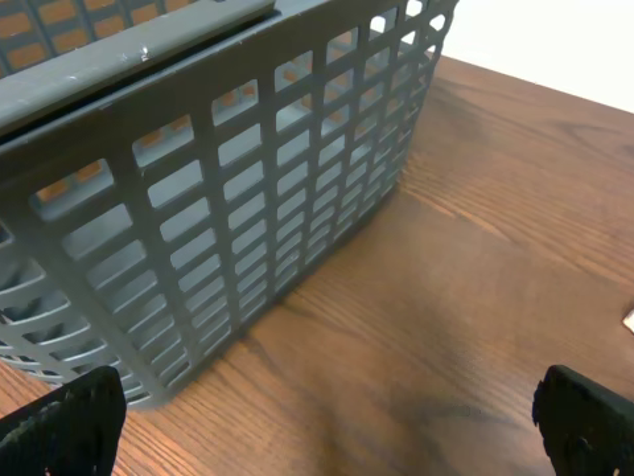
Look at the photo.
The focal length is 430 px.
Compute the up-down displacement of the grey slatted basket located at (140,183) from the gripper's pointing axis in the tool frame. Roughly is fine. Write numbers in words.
Nineteen millimetres up.
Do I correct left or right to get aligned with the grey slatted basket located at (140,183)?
Left.
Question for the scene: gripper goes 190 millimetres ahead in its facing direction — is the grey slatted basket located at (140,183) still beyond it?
No.
